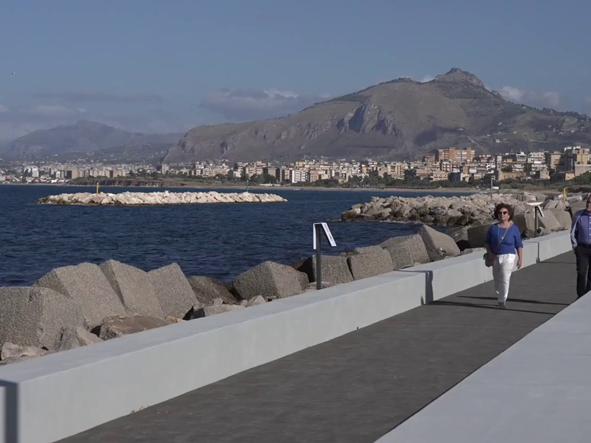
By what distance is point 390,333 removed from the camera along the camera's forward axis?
425 inches

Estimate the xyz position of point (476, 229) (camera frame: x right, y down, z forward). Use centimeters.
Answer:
(493, 22, 3087)

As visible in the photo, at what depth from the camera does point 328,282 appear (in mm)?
18396

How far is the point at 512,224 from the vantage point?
13560 mm

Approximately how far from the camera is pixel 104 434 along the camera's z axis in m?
6.46

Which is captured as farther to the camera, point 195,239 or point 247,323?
point 195,239

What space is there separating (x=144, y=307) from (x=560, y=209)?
31.6m

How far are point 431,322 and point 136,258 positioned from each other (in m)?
29.6

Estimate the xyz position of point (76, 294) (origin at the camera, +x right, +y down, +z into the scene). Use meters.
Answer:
(-2.64, 0.88, 13.54)

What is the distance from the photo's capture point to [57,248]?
4578cm

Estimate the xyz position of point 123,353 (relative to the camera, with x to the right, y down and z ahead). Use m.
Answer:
(-1.06, 0.82, 6.95)

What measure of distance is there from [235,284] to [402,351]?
30.3 feet

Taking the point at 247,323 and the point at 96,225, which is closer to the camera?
the point at 247,323

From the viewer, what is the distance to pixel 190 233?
58.2 m

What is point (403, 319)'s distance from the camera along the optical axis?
38.9 feet

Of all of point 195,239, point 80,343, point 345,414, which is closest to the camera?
point 345,414

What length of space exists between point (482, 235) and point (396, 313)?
18968 millimetres

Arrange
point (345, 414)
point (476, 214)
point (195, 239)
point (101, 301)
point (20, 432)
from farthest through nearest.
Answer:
point (476, 214)
point (195, 239)
point (101, 301)
point (345, 414)
point (20, 432)

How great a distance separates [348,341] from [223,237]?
43809mm

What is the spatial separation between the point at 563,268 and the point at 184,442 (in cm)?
1409

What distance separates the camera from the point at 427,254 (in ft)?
80.6

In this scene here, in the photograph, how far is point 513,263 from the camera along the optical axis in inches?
513

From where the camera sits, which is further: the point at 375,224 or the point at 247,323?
the point at 375,224
